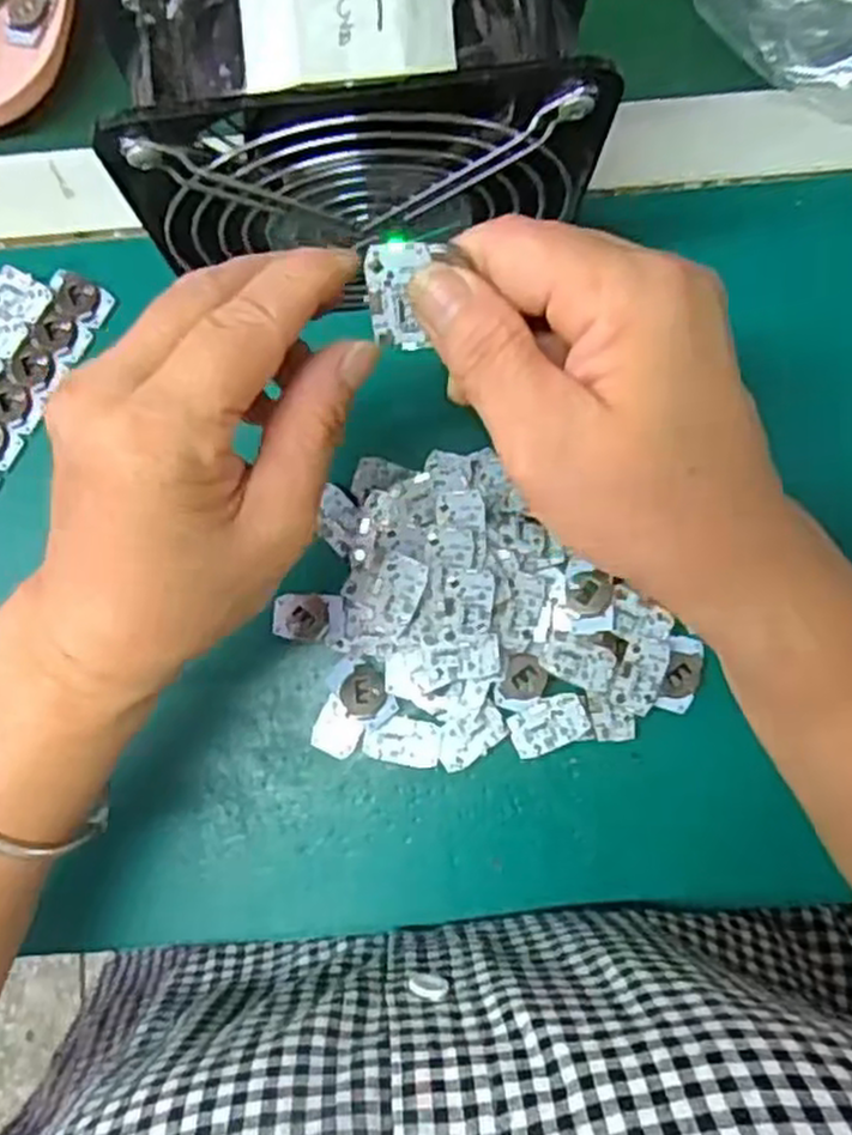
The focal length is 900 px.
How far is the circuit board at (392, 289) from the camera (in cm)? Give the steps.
Endpoints: (399, 241), (395, 347)
Actual size ≈ 2.8 cm
Size in pixels = √((399 − 395)² + (347 − 241)²) = 106 px
Distance from the camera = focal length × actual size / size in pixels = 900 × 2.8 / 106 = 23.8 cm
